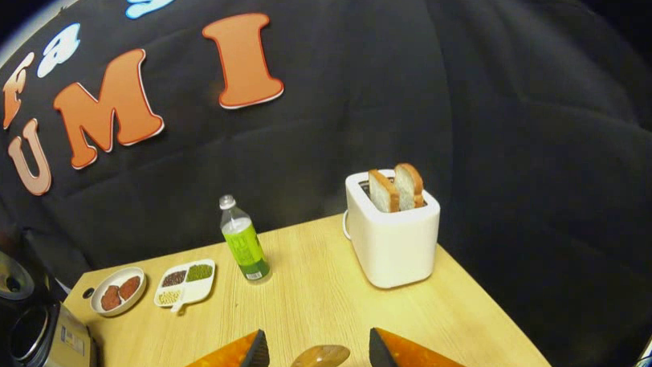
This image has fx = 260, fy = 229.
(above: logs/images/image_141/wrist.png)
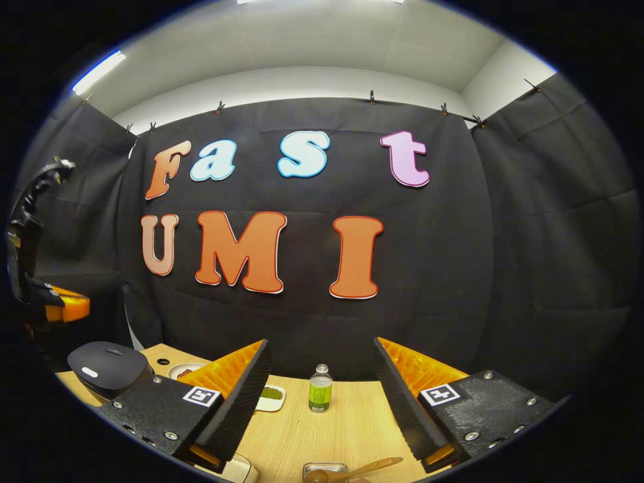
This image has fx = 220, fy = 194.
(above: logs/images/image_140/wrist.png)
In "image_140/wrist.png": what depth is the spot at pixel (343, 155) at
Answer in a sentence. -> Relative to the camera, the spot at pixel (343, 155) sits at a depth of 76.3 cm.
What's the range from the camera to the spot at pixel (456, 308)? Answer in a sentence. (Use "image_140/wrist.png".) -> The camera sees the spot at pixel (456, 308) at a depth of 66.5 cm.
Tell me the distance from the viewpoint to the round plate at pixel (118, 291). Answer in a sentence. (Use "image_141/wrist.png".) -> Measured from the camera, the round plate at pixel (118, 291) is 48.5 cm away.
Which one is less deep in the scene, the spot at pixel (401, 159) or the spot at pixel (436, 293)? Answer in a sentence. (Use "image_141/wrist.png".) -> Of the spot at pixel (436, 293) and the spot at pixel (401, 159), the one nearer the lens is the spot at pixel (436, 293).
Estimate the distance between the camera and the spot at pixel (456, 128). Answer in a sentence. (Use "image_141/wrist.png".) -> The spot at pixel (456, 128) appears at a camera distance of 70.7 cm.
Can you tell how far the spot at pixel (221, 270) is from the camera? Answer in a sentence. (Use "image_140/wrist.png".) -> The spot at pixel (221, 270) lies at roughly 74.3 cm from the camera.
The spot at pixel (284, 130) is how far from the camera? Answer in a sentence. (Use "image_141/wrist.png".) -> The camera is separated from the spot at pixel (284, 130) by 65.3 cm.
